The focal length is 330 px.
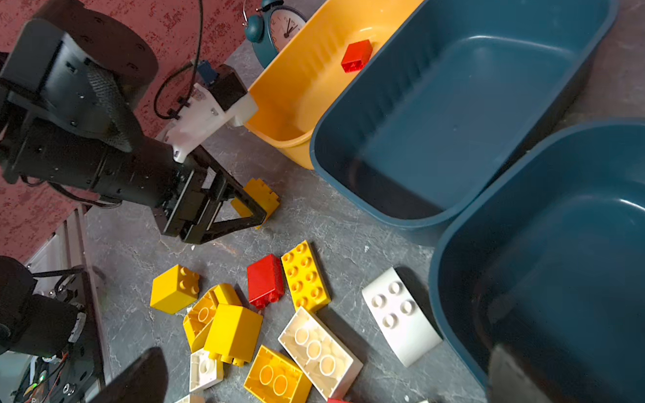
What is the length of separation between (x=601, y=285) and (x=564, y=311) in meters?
0.03

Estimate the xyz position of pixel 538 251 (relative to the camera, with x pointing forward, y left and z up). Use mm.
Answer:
(233, -152, -32)

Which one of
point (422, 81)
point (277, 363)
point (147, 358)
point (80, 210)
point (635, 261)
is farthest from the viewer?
point (80, 210)

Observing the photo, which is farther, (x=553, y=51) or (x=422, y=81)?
(x=422, y=81)

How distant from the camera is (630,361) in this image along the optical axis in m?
0.19

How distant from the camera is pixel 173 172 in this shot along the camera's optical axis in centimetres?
29.6

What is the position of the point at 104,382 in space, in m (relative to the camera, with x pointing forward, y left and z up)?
(0.397, 0.254, -0.196)

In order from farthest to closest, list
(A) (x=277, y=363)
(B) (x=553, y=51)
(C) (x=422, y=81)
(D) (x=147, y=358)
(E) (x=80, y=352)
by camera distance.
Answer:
(E) (x=80, y=352)
(C) (x=422, y=81)
(B) (x=553, y=51)
(A) (x=277, y=363)
(D) (x=147, y=358)

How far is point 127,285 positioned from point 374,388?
37.7 centimetres

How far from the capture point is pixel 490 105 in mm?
308

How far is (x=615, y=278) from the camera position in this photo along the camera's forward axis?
207 millimetres

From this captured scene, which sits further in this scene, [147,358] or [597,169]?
[597,169]

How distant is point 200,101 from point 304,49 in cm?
20.6

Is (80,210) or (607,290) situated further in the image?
(80,210)

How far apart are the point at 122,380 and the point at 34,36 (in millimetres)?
210

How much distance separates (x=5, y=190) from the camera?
0.60m

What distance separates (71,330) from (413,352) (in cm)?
42.9

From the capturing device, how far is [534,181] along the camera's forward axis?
0.702 feet

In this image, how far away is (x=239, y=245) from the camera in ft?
1.29

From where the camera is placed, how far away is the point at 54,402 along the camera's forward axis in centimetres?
40.5

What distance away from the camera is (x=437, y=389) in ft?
0.76

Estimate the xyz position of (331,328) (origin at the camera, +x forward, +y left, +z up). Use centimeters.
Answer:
(28.9, -0.7, -10.0)

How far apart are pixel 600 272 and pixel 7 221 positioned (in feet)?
2.86
